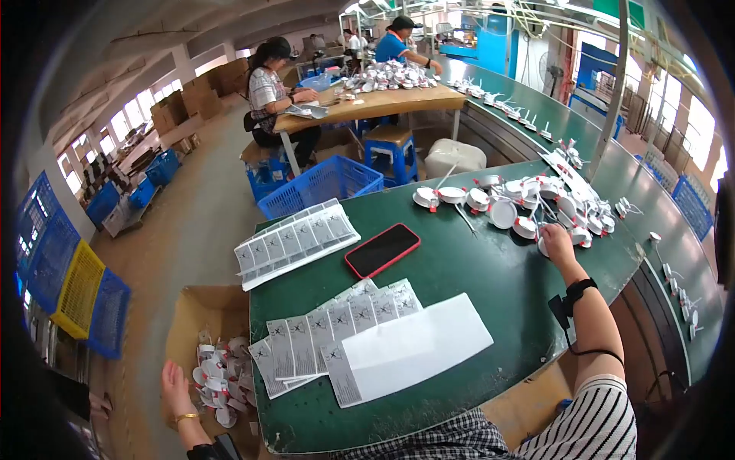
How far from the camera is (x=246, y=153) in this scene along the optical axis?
1534 millimetres

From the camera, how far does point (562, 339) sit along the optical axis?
330 mm

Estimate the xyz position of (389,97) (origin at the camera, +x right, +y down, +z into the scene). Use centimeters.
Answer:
(8.5, -84.2, 131.7)

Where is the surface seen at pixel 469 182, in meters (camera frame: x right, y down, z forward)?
(0.274, -0.141, 0.637)

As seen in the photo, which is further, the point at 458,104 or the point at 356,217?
the point at 458,104

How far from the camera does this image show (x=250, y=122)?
1377 mm

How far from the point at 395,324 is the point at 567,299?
0.34 meters

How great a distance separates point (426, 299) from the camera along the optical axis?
1.436 feet

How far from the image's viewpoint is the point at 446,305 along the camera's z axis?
16.61 inches

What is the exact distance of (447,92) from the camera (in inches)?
54.99

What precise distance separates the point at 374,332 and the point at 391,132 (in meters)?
2.24

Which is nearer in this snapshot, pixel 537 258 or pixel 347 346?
pixel 347 346

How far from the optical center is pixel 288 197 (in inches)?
56.70

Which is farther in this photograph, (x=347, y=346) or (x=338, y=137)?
(x=338, y=137)

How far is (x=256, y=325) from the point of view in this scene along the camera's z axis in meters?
0.42

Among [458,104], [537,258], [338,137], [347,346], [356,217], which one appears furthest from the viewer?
[338,137]

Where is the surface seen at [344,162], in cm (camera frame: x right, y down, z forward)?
(-21.2, -45.6, 151.9)

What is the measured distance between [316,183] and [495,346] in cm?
146.1

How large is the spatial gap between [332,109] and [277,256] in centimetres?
98.1

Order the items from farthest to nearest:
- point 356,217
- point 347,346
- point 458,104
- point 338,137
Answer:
1. point 338,137
2. point 458,104
3. point 356,217
4. point 347,346

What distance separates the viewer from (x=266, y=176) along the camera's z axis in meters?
1.79

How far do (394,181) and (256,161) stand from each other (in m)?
1.06

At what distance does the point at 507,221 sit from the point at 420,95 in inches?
46.87
